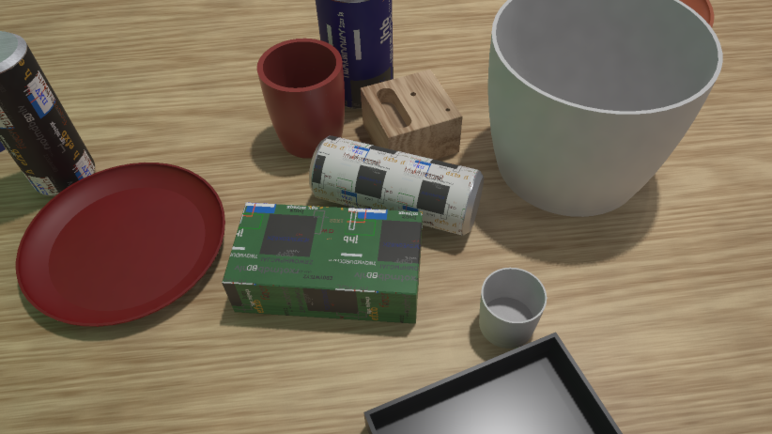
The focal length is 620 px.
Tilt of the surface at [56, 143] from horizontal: 90°
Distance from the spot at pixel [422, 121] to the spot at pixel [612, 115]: 17.1 centimeters
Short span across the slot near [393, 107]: 1.7 centimeters
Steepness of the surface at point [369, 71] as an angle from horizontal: 90°
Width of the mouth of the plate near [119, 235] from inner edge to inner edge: 15.5 centimeters
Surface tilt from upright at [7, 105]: 0°
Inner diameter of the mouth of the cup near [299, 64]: 6.0 centimeters
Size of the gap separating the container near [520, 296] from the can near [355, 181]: 5.2 centimeters
